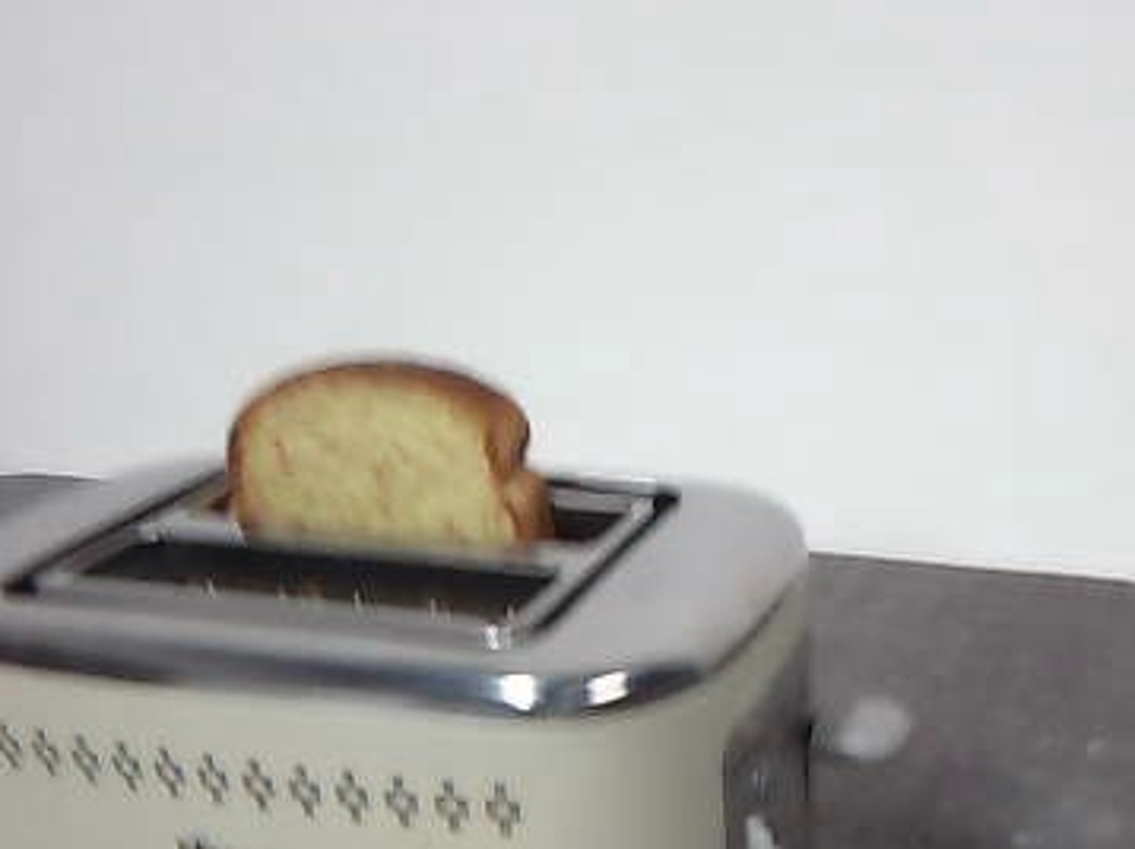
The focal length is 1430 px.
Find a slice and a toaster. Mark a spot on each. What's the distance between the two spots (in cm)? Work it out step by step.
Slice: pixel (388, 454), depth ≈ 43.8 cm
Toaster: pixel (356, 818), depth ≈ 36.1 cm
Offset across the image ≈ 10.2 cm
Depth offset = 43.8 − 36.1 = 7.7 cm
Distance = √(offset across the image² + depth offset²) = √(10.2² + 7.7²) = 12.8 cm
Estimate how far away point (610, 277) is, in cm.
81.7
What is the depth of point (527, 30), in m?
0.768
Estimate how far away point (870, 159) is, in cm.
74.5
